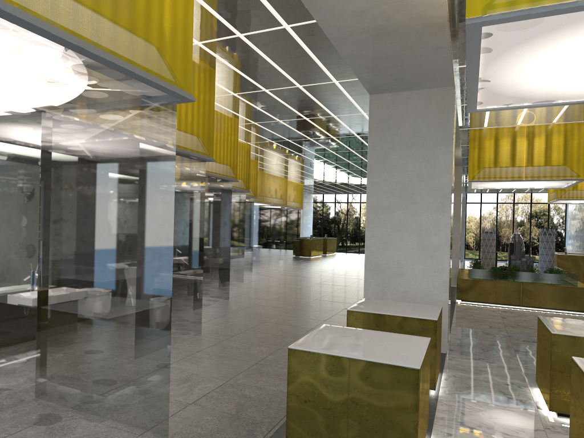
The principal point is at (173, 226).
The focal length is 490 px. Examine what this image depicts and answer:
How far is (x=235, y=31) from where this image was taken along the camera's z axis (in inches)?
345

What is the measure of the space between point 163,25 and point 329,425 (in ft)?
14.7

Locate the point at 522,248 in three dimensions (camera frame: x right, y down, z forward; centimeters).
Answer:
(1378, 89, 1923)

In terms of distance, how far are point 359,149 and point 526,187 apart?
20.3ft

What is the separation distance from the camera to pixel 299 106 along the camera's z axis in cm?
1398

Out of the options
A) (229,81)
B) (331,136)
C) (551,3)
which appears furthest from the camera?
(331,136)

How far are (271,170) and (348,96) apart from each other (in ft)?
59.1

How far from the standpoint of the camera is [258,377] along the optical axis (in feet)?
25.7

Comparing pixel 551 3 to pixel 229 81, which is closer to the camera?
pixel 551 3

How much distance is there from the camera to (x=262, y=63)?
10337mm

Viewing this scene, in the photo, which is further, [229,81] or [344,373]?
[229,81]

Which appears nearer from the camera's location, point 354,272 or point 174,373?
point 174,373

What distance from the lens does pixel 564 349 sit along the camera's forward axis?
6401 mm

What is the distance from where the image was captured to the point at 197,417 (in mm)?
6174

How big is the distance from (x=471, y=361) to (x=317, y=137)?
11.2 meters

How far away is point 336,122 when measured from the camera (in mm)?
15948

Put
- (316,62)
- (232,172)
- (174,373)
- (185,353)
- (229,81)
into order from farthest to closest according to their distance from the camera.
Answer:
(232,172) → (229,81) → (316,62) → (185,353) → (174,373)

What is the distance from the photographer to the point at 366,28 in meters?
7.08

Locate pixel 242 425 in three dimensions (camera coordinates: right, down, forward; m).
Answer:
(0.83, 2.44, 5.96)

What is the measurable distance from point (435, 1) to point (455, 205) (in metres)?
18.1

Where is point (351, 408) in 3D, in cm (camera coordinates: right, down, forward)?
(179, 185, 493)

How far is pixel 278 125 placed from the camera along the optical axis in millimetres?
16586

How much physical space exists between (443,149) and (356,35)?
3.93 metres
